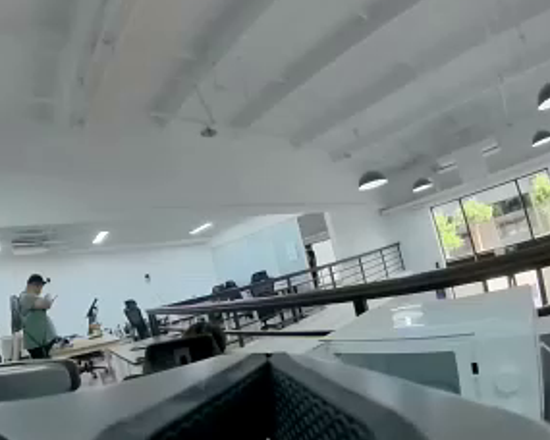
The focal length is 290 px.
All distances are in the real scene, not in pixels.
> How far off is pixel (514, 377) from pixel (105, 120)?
499.3 centimetres
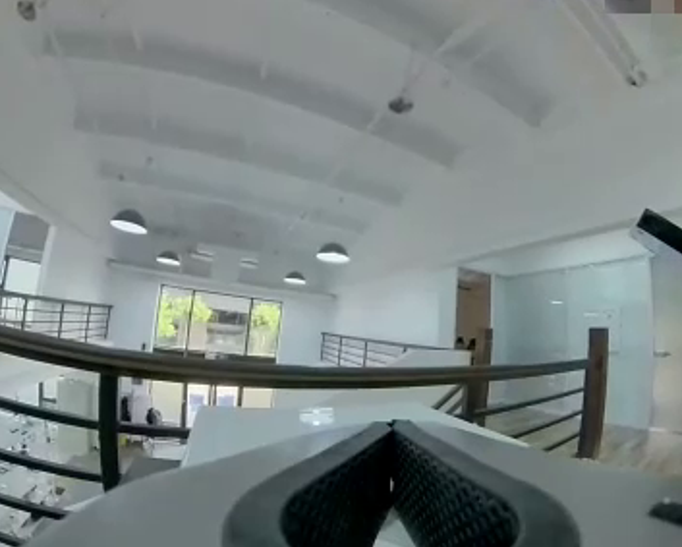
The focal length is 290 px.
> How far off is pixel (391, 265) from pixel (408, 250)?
53.7 centimetres
